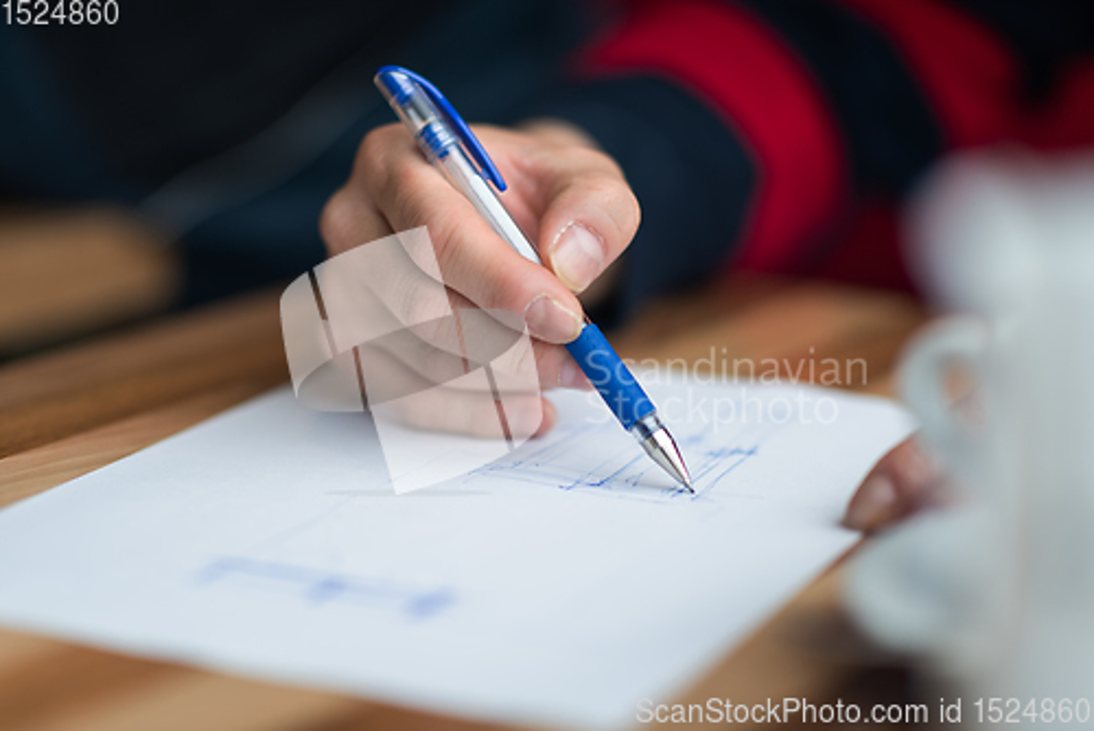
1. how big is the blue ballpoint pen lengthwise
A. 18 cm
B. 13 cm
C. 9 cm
B
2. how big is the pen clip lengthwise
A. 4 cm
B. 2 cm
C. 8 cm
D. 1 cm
A
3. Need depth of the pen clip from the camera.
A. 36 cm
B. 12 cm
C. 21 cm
A
